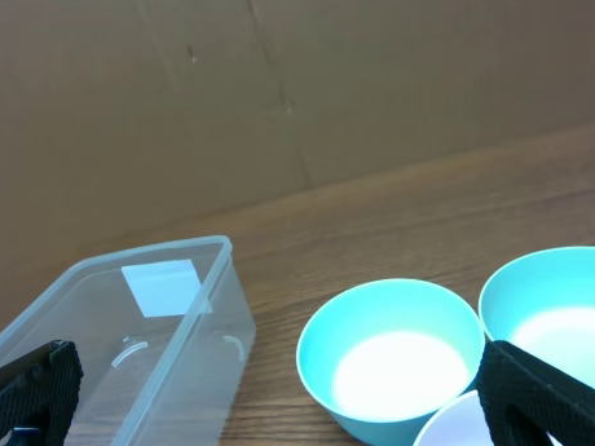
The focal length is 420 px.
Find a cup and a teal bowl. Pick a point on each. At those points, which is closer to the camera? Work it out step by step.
Cup: at (389, 347), depth ≈ 32.2 cm
Teal bowl: at (589, 304), depth ≈ 29.0 cm
Comparison: 29.0 < 32.2
Answer: teal bowl
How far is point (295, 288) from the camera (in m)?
0.43
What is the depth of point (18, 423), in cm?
7.5
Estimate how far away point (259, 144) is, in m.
0.61
